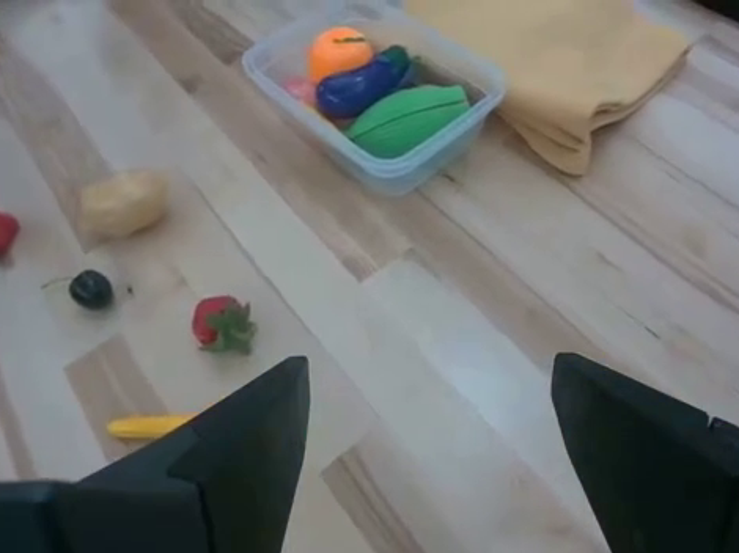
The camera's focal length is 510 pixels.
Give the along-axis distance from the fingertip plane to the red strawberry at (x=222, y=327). 0.17m
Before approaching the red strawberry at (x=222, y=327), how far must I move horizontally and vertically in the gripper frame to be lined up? left by 0.10m / down by 0.07m
